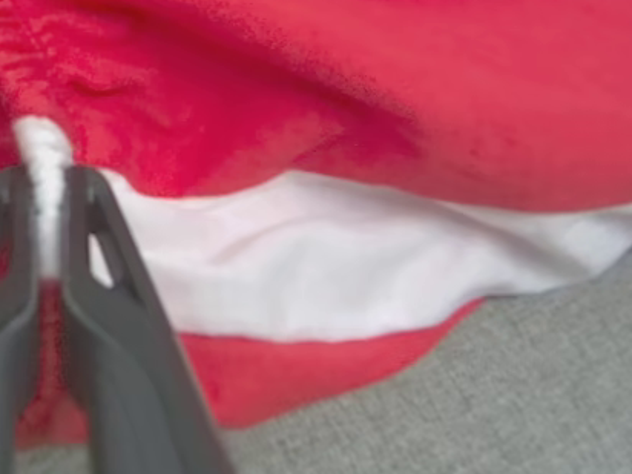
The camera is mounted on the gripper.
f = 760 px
How far is pixel (407, 100) from me, looking through this camera? Roughly is fine. -> 13 cm, roughly.
So which is further, pixel (213, 13) or pixel (542, 206)? -> The more distant is pixel (542, 206).
Please tell me whether pixel (421, 275) or pixel (23, 95) is farther from the camera. -> My answer is pixel (421, 275).
How far would I have to move to get from pixel (421, 275) to pixel (23, 95) in a straight line? Roughly is fine. -> It comes to 8 cm.
From this vantage point, how far off is pixel (379, 203)? Roughly is fine. -> 15 cm.
I'm checking: pixel (391, 441) further than 40 cm from the camera? Reply YES or NO. -> NO
